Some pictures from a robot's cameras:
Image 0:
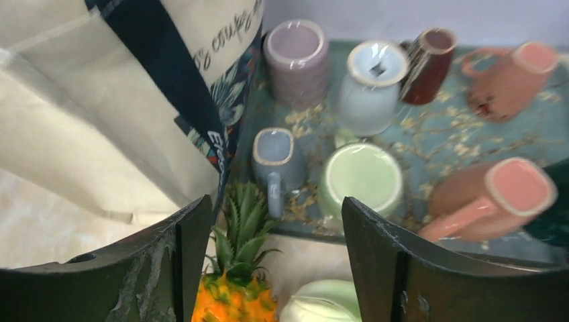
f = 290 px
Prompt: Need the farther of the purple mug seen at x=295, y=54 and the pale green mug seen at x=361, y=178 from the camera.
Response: the purple mug

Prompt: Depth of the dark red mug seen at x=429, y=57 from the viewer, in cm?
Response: 34.4 cm

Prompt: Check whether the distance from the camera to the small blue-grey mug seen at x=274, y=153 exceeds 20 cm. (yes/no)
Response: yes

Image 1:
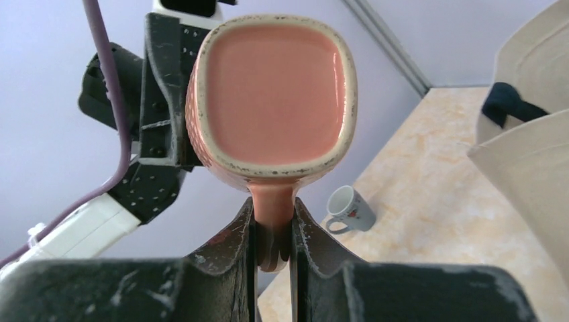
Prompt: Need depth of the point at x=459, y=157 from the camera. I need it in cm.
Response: 53.4 cm

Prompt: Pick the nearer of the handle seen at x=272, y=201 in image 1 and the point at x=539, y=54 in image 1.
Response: the handle seen at x=272, y=201 in image 1

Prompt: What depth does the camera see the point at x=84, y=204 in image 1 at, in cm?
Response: 29.6 cm

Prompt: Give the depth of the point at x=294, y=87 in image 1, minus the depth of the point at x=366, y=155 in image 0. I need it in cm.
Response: -20.5 cm

